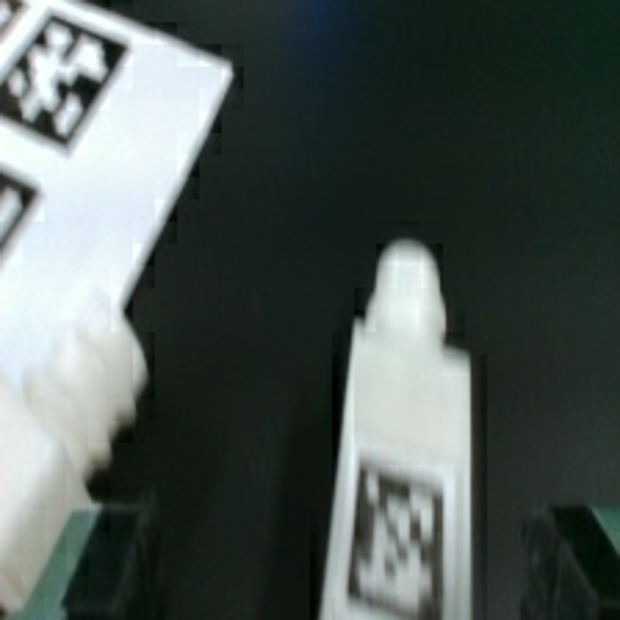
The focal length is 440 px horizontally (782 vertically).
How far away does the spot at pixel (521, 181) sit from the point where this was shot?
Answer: 186 millimetres.
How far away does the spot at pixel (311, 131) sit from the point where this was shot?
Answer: 193 millimetres.
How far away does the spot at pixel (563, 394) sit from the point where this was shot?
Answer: 147 millimetres.
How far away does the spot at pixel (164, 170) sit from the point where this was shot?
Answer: 181 millimetres.
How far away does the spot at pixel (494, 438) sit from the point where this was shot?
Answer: 140 millimetres.
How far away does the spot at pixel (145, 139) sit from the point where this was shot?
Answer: 187 millimetres.
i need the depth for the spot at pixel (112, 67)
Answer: 204 millimetres.
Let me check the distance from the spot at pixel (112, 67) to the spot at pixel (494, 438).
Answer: 186 millimetres.
